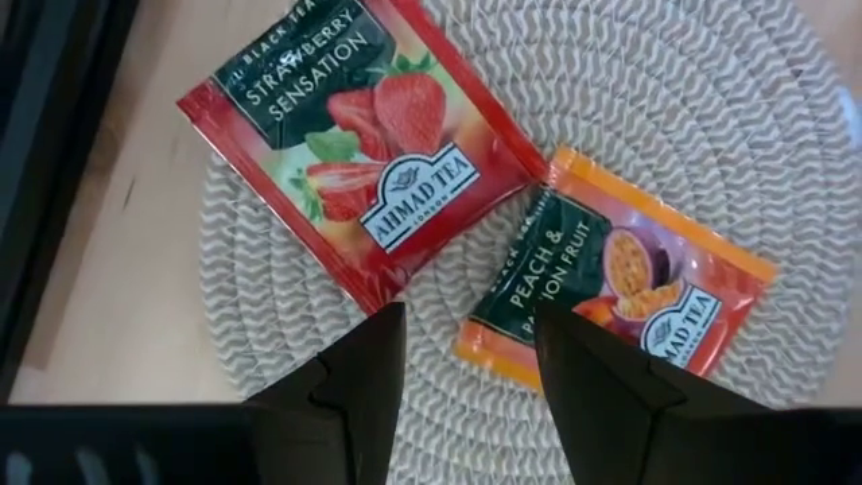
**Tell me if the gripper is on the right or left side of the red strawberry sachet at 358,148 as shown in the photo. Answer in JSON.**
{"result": "right"}

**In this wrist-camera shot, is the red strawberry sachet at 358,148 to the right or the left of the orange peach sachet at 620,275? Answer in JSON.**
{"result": "left"}

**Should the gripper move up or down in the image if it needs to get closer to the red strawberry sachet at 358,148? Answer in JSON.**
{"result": "up"}

